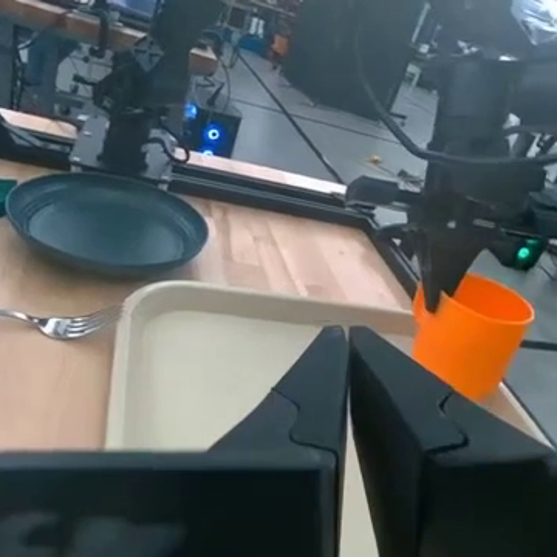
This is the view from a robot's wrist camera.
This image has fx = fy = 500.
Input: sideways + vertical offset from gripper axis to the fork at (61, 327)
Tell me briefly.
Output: Go 19.9 centimeters to the left and 12.2 centimeters down.
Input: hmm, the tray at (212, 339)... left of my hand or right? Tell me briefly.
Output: Left, I think.
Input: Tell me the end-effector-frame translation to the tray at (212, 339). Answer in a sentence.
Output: You'd move 8.7 centimeters to the left, 15.2 centimeters down and 29.7 centimeters forward.
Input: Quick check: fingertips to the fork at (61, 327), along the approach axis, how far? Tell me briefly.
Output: Around 25.9 centimeters to go.
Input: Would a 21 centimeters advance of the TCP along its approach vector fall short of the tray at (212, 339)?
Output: yep
